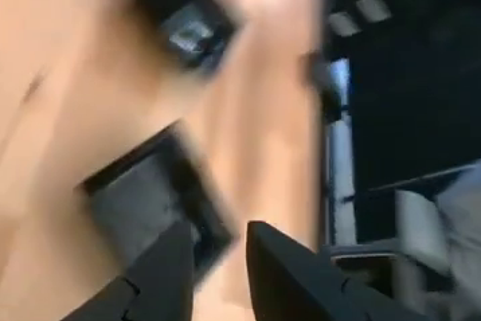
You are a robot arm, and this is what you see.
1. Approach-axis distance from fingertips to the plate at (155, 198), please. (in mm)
Roughly 73 mm ahead of the tips.
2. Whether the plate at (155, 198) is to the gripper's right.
No.
